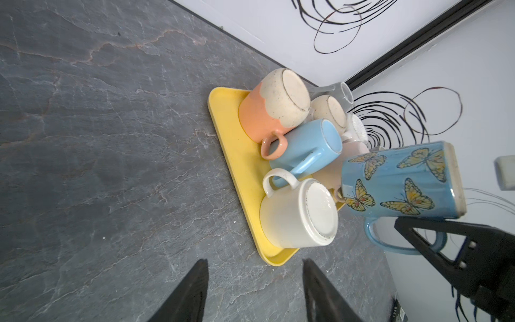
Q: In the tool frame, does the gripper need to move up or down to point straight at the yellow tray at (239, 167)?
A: Down
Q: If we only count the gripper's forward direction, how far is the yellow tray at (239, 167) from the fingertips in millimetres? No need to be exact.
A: 186 mm
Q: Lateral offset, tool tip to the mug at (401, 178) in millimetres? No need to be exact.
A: Right 167 mm
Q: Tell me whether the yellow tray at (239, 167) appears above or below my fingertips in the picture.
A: Above
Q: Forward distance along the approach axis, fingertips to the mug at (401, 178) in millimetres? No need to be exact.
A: 113 mm
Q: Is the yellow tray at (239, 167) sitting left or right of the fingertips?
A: Left
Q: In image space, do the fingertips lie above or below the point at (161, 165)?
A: Below
